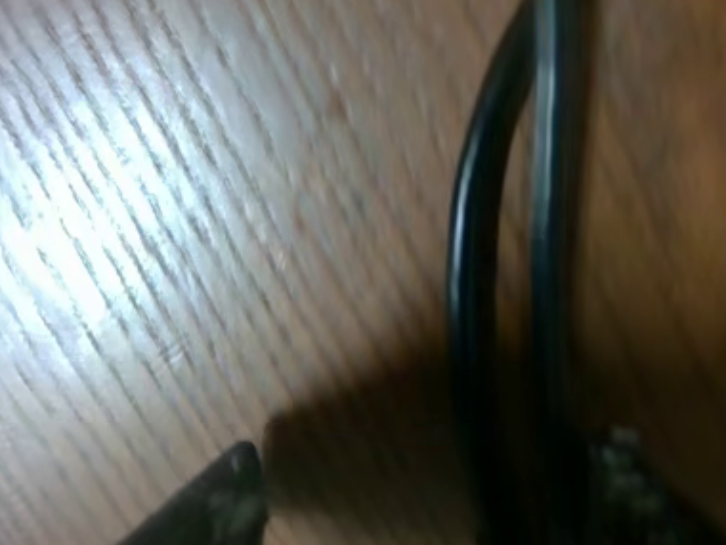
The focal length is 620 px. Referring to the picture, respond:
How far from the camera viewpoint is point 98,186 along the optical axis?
9.2 cm

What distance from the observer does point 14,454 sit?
4.23 inches

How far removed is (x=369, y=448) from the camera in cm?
9.8

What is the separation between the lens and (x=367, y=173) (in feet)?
0.28

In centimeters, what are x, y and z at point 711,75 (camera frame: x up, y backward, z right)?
(2.5, -7.6, 4.5)

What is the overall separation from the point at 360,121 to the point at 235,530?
2.15 inches

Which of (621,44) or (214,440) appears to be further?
(214,440)

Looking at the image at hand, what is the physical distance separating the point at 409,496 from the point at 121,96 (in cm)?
7.4

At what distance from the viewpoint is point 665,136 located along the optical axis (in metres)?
0.08

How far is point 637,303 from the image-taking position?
3.38 inches

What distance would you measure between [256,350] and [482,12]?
0.06 meters

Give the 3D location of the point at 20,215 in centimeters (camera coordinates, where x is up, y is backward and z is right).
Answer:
(0.8, -9.5, -5.0)

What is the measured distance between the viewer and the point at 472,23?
7.9 cm

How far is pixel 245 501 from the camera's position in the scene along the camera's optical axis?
8.1 cm

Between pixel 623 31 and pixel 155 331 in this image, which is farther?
pixel 155 331

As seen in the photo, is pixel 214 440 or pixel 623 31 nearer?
pixel 623 31

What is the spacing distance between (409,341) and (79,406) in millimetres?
55

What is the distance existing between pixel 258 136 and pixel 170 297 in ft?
0.09

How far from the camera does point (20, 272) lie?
97mm

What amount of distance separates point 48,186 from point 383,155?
0.05m

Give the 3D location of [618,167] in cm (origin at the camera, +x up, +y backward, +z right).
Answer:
(1.4, -8.1, 3.4)
